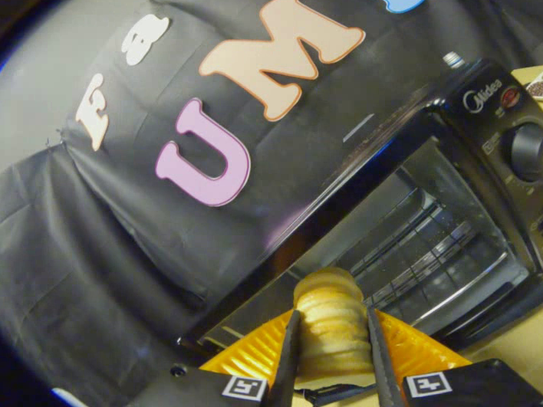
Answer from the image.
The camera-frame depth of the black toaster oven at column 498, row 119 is 7.5 cm.
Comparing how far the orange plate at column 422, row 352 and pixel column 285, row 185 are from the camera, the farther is pixel column 285, row 185.
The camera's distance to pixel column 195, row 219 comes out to 77.9 cm.
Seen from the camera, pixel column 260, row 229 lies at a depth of 72.3 cm.
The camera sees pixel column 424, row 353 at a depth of 6.8 cm.
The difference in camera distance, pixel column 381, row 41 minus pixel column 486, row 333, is 30.9 cm.
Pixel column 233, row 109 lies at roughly 59.8 cm from the camera.
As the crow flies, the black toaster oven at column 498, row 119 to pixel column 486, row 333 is 18.3 cm.
